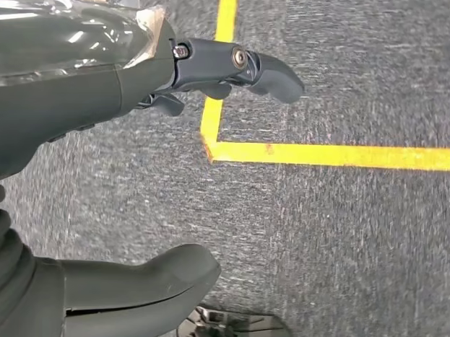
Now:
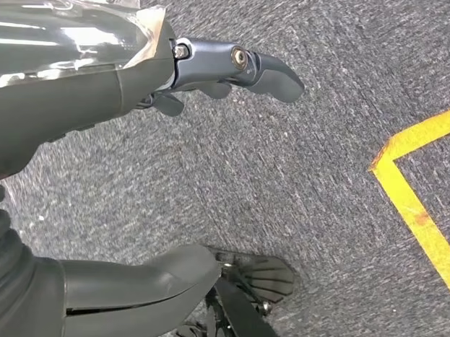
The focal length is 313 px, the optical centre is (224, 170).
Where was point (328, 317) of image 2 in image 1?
out of view
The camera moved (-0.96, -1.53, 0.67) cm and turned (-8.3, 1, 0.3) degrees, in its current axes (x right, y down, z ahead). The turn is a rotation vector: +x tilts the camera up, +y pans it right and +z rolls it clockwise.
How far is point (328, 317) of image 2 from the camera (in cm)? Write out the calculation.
In image 1: out of view, so can't triangulate
Estimated depth ≈ 49.5 cm
